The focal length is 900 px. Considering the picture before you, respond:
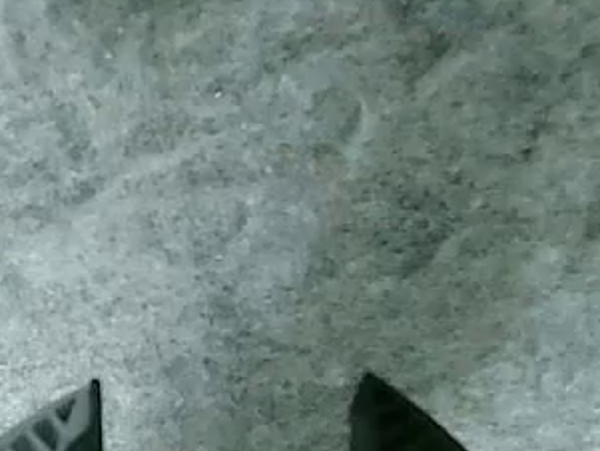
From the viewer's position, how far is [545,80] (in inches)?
6.46

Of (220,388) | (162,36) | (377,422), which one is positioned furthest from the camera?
(220,388)

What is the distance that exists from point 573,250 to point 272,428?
0.074 metres

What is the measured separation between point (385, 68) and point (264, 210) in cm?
3.4

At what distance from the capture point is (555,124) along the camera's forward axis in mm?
170

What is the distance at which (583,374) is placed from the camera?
8.39 inches

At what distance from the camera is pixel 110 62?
14.5 centimetres

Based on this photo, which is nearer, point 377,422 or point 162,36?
point 377,422

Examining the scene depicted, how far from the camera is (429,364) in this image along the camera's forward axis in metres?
0.202

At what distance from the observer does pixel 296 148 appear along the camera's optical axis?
0.162m

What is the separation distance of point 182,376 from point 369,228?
0.051m

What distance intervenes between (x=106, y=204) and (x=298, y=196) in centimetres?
3.5

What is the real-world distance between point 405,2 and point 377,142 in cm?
2.6

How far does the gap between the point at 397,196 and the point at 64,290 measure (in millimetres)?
66

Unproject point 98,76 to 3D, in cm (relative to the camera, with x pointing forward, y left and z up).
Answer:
(14.6, 3.3, 2.4)

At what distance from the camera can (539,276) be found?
0.630 ft

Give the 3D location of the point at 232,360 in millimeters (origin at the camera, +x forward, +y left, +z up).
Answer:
(190, 14, -29)

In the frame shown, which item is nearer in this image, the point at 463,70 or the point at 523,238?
the point at 463,70

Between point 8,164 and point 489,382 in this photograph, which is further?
point 489,382

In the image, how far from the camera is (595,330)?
0.672ft

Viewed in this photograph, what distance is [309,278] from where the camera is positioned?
7.11 inches

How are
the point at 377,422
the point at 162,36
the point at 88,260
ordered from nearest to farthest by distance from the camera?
1. the point at 377,422
2. the point at 162,36
3. the point at 88,260

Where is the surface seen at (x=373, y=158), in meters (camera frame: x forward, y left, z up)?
(0.167, -0.013, 0.012)
